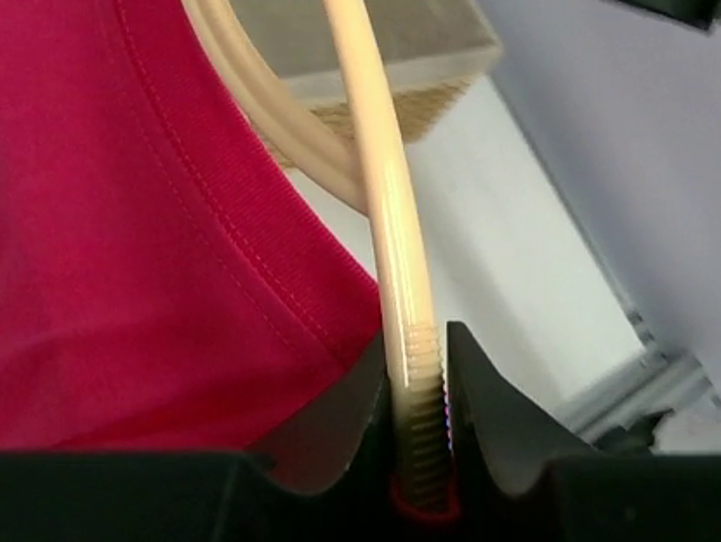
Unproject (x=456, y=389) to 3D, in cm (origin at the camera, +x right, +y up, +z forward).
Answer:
(1.5, -1.8, 10.5)

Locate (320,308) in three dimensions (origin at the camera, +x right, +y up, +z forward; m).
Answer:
(-0.008, -0.008, 0.141)

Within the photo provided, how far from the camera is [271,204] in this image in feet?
0.482

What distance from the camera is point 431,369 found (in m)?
0.109

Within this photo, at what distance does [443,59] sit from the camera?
677 mm

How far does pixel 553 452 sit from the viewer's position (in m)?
0.076

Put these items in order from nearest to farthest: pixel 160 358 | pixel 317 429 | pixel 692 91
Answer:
pixel 317 429 < pixel 160 358 < pixel 692 91

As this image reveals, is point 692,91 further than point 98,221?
Yes

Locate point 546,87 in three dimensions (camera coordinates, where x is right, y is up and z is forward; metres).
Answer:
(0.280, 0.276, 0.988)

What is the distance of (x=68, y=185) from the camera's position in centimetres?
18.7

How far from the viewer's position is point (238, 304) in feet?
0.488

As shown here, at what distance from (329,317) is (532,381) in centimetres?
68.8

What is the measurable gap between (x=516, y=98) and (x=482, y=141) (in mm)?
138

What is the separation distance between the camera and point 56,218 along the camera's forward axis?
0.185 metres

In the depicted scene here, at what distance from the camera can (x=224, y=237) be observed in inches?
5.88

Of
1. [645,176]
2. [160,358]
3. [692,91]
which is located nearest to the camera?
[160,358]

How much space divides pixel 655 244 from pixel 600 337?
0.569 feet

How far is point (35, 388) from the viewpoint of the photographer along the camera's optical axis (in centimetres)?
17.8

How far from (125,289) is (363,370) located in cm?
9.1

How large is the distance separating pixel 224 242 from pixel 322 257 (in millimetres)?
22

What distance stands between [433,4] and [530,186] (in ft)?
0.966

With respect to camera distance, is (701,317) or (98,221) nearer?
(98,221)

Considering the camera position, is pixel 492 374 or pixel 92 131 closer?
pixel 492 374
